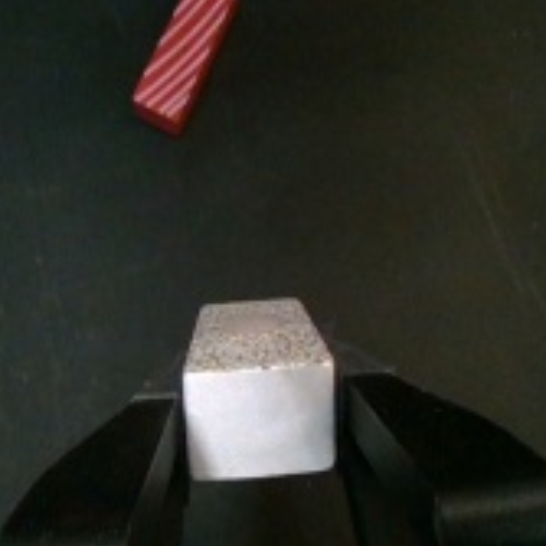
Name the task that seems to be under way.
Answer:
Picking up or placing blocks
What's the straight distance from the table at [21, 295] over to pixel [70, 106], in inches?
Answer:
3.3
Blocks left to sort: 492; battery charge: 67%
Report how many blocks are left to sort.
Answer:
492 blocks
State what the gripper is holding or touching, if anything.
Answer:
A whitish block with a speckled top
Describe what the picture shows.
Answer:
A pale block with a speckled top sits between black gripper fingers over a dark surface, with a red, white-striped block lying further away.
